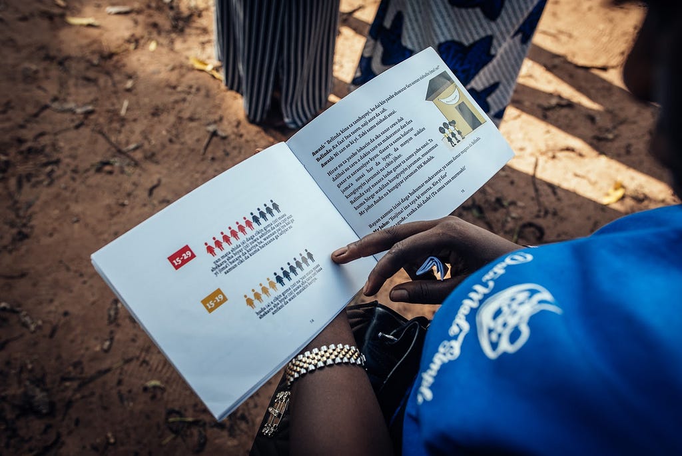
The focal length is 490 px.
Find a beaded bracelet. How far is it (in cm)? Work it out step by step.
Pixel: (322, 360)
Endpoints: (284, 369), (359, 350)
Apparent size = sqrt((359 - 284)^2 + (369 - 350)^2) = 77 px
True size ≈ 6.3 cm
Distance = focal length * true size / apparent size = 490 * 6.3 / 77 = 40.1 cm
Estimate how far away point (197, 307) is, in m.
0.371
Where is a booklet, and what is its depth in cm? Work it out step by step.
Pixel: (292, 226)
Endpoints: (152, 339), (470, 96)
Apparent size = sqrt((470 - 152)^2 + (339 - 96)^2) = 400 px
True size ≈ 33.3 cm
Distance = focal length * true size / apparent size = 490 * 33.3 / 400 = 40.8 cm
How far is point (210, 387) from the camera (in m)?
0.359
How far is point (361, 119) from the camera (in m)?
0.435
